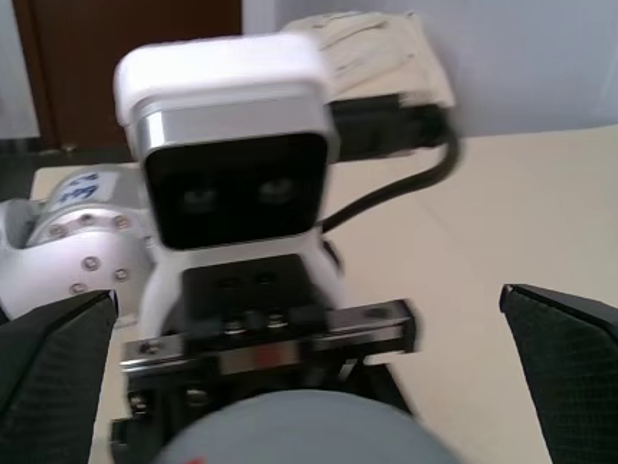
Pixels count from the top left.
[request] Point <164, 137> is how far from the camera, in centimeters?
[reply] 11.2 cm.
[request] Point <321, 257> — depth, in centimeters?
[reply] 15.7 cm.
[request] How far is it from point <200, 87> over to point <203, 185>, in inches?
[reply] 0.8 in.
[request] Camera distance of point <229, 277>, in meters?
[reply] 0.144 m.
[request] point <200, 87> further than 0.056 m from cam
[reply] Yes.
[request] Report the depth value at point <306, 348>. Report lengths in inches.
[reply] 5.6 in.
